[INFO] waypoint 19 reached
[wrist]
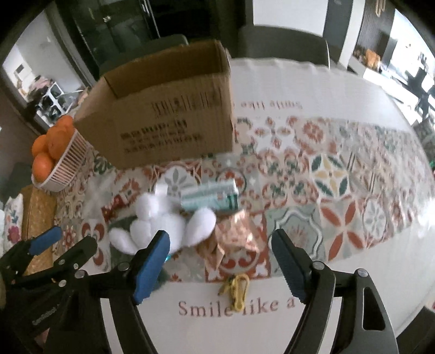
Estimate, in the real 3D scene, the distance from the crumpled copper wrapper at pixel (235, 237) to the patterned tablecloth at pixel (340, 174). Approx. 0.227 m
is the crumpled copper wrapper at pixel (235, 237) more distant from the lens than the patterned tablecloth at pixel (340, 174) No
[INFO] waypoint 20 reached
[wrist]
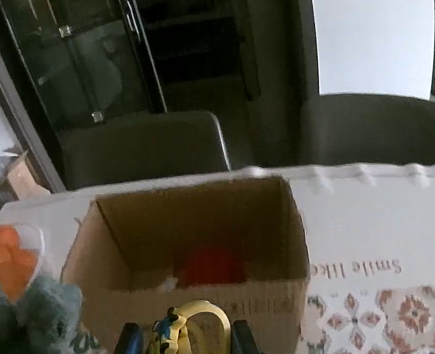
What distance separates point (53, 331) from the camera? Approx. 0.117 m
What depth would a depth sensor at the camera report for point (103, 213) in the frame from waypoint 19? Approx. 0.250 m
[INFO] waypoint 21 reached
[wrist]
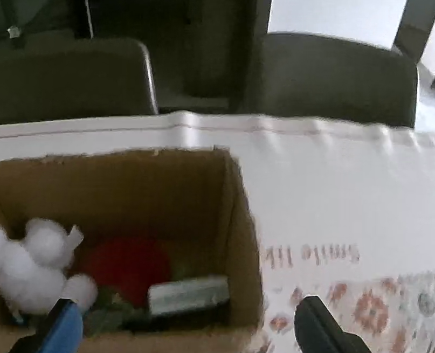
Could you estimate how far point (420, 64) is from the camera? Approx. 2.440 m
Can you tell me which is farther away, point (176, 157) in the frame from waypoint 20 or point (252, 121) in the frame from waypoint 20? Point (252, 121) in the frame from waypoint 20
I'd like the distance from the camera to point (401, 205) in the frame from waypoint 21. Approx. 0.449 m
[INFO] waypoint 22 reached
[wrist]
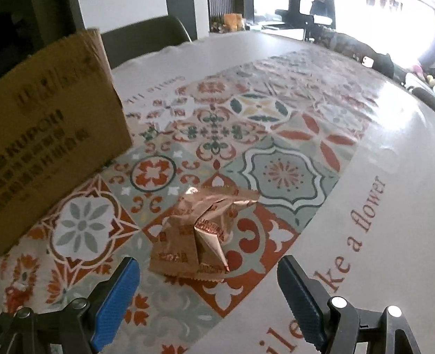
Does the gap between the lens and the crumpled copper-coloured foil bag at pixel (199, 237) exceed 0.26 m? No
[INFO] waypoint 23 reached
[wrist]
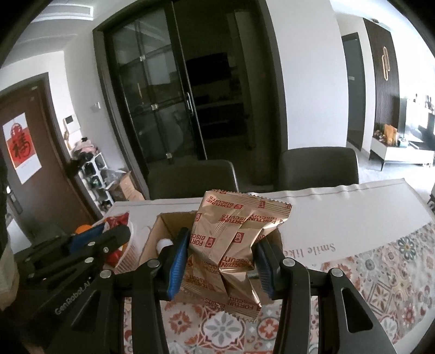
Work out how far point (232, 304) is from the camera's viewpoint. Approx. 0.097 m
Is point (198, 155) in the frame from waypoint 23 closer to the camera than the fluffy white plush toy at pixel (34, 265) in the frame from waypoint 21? No
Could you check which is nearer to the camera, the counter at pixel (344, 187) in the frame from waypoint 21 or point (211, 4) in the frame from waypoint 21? The counter at pixel (344, 187) in the frame from waypoint 21
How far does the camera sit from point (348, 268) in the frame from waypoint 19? Approx. 0.190 m
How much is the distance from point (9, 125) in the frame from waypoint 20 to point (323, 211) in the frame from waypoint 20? Approx. 1.676 m
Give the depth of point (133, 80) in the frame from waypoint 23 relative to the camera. Approx. 1.172 m
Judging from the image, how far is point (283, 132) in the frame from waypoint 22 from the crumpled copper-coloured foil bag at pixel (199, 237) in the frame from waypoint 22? Approx. 0.186 m
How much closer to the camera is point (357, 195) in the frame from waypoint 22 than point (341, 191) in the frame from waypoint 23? 0.299 m
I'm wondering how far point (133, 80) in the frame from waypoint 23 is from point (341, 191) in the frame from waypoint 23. Approx. 1.737 m
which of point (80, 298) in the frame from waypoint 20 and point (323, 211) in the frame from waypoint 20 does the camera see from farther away Point (323, 211) in the frame from waypoint 20
